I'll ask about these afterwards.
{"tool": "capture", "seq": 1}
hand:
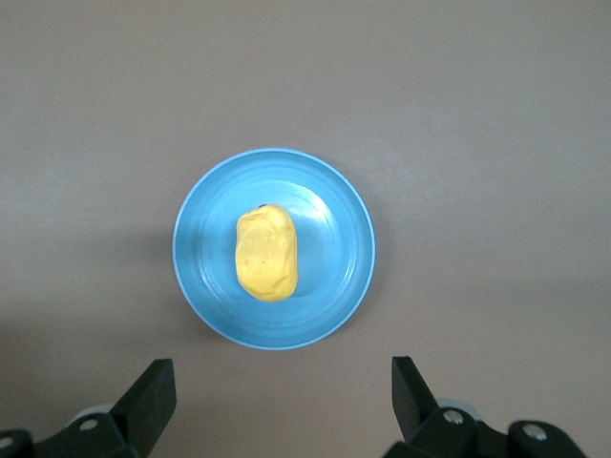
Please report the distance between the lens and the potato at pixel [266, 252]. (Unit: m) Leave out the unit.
0.330
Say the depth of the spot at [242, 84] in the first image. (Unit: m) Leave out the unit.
0.371
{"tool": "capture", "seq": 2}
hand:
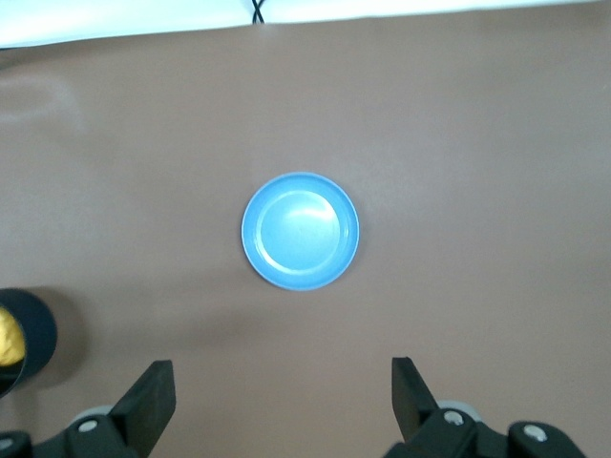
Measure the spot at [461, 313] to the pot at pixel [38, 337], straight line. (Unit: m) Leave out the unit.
0.707
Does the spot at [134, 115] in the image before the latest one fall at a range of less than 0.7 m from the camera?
Yes
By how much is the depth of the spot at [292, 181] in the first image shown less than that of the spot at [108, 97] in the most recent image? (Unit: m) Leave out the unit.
0.260
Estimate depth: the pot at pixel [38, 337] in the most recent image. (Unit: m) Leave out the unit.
0.582
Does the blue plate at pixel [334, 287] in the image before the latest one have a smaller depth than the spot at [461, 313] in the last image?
Yes
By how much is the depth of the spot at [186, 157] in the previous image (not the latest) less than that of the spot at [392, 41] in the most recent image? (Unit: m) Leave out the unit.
0.268
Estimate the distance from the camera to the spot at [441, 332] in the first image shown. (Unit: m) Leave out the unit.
0.381
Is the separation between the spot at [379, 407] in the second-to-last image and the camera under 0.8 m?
Yes
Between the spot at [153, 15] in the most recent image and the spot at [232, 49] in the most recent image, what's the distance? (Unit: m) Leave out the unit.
0.144
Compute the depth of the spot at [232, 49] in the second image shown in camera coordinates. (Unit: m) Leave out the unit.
0.634
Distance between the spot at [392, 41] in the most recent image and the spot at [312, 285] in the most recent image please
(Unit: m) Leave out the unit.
0.449
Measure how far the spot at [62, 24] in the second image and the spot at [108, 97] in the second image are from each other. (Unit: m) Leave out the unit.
0.140
